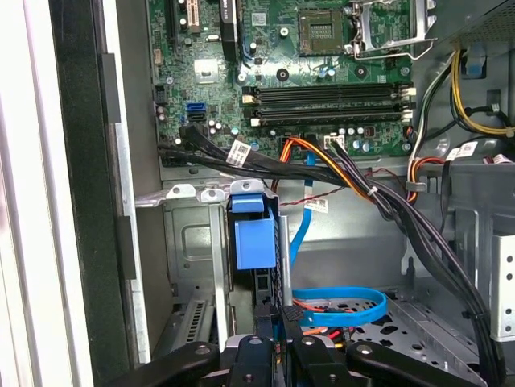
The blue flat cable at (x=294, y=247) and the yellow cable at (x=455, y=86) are 20.6cm apart.
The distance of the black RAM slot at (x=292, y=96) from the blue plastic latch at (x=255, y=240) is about 17.6cm.
